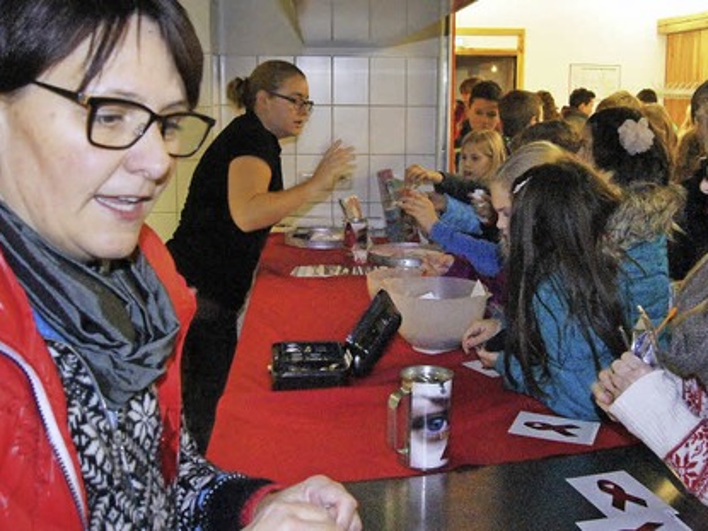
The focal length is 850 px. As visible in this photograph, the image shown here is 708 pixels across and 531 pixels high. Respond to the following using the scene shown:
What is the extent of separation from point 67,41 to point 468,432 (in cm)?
107

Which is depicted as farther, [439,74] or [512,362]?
[439,74]

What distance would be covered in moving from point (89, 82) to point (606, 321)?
129 centimetres

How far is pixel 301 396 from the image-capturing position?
185 centimetres

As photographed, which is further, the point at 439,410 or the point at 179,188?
the point at 179,188

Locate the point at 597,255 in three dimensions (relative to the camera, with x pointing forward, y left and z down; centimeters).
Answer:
(194, -57, -2)

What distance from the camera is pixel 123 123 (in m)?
0.94

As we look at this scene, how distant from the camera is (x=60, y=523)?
0.87 meters

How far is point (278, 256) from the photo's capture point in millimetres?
3868

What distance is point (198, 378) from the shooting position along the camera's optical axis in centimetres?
347

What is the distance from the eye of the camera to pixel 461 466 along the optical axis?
4.76ft

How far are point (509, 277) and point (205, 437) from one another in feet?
5.68

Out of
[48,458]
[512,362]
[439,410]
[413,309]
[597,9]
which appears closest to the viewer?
[48,458]

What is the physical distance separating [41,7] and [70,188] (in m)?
0.19

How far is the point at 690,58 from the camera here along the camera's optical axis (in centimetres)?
873

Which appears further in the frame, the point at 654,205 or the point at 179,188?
the point at 179,188

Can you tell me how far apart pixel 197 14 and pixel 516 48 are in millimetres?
5293

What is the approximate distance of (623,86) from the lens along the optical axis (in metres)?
9.41

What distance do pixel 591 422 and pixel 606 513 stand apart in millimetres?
474

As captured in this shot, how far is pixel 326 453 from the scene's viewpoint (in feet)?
5.11

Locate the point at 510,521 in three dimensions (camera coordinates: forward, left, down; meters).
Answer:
(1.22, -0.23, 0.37)

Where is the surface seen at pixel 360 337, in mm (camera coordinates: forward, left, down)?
(2011, -17, 170)

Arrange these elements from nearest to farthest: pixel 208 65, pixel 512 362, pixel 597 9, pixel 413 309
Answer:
pixel 512 362 < pixel 413 309 < pixel 208 65 < pixel 597 9
